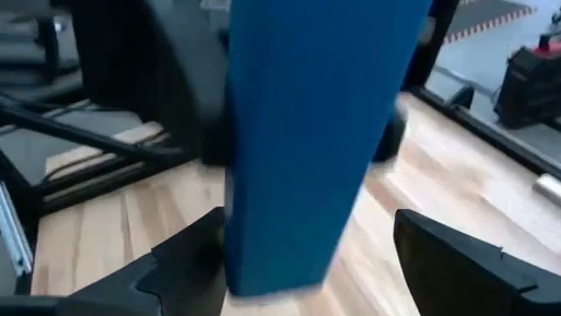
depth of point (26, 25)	0.12 m
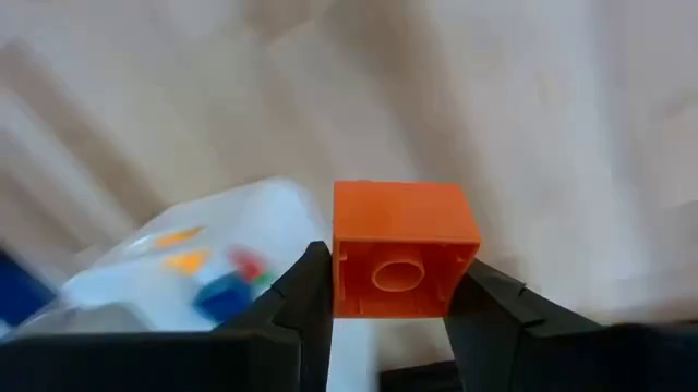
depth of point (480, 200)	0.23 m
